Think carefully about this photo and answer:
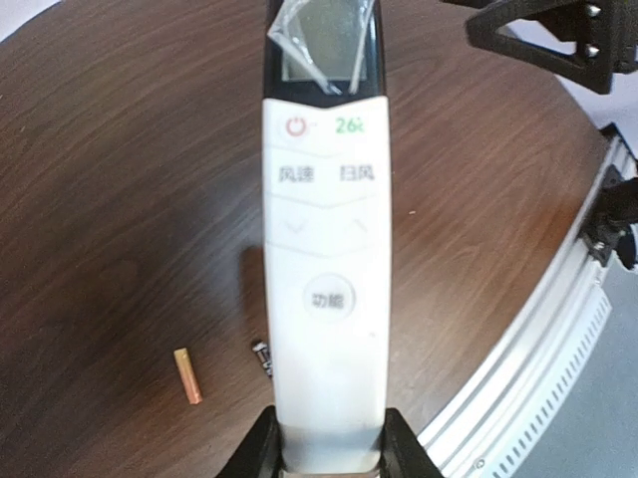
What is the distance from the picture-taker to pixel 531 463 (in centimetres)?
26.8

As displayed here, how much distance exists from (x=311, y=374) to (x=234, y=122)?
10.74 inches

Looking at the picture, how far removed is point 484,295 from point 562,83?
44.3 cm

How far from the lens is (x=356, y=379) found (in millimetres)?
77

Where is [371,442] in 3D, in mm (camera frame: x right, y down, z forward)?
(12, 52, 80)

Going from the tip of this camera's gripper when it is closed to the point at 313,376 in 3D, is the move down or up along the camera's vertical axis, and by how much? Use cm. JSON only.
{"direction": "up", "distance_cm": 2.2}

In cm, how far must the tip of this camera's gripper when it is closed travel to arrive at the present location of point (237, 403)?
17.4

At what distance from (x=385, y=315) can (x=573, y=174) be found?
1.532ft

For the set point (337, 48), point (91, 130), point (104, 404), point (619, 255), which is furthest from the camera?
point (619, 255)

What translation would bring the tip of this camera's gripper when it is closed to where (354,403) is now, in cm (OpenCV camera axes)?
(0.5, -1.4, -1.5)

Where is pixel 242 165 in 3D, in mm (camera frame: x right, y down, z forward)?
(-75, -73, 283)

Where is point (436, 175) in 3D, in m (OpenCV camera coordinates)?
(0.109, -0.074, 0.322)

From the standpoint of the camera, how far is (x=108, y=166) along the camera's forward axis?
0.26 metres

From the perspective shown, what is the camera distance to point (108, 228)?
0.24m

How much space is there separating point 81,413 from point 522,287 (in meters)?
0.44

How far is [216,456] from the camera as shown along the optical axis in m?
0.22

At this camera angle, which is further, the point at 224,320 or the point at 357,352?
the point at 224,320

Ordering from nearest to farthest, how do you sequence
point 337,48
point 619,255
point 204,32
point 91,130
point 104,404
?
1. point 337,48
2. point 104,404
3. point 91,130
4. point 204,32
5. point 619,255

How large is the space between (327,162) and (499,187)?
1.094ft

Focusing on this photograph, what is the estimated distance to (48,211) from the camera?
0.23 meters

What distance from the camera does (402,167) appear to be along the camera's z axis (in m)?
0.32

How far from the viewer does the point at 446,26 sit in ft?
1.30

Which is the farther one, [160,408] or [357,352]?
[160,408]

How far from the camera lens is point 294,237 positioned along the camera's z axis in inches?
2.87

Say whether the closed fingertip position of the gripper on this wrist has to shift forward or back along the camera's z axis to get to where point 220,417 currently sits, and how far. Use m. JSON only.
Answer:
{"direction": "forward", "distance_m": 0.138}

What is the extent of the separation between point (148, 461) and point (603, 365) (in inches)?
20.33

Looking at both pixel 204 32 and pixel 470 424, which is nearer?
pixel 470 424
